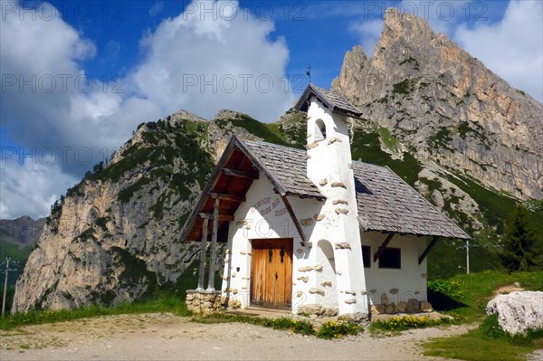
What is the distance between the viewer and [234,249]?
727 inches

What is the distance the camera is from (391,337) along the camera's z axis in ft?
41.1

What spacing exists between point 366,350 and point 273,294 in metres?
6.67

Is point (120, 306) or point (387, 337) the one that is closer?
point (387, 337)

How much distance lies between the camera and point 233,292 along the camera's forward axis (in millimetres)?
18094

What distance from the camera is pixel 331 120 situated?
15.5 m

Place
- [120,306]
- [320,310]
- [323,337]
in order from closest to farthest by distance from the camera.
[323,337] → [320,310] → [120,306]

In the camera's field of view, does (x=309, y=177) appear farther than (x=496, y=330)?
Yes

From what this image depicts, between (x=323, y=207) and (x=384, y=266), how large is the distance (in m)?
3.51

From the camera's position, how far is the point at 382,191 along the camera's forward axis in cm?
1845

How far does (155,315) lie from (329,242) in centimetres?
649

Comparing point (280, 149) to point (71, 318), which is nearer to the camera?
point (71, 318)

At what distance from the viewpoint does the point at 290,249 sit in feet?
53.8

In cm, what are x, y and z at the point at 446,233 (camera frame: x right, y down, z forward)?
(646, 197, 1738)

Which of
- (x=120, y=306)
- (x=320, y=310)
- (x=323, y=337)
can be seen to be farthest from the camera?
(x=120, y=306)

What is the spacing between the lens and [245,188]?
1839 cm

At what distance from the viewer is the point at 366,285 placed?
15.7 meters

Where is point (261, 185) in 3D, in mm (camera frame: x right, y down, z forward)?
(-358, 204, 17734)

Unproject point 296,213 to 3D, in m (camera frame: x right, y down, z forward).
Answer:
(0.84, 1.14, 15.98)

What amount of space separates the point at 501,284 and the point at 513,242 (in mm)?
9611

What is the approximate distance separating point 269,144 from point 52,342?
999cm

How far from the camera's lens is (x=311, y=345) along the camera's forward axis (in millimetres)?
10844

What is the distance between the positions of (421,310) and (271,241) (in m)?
6.07
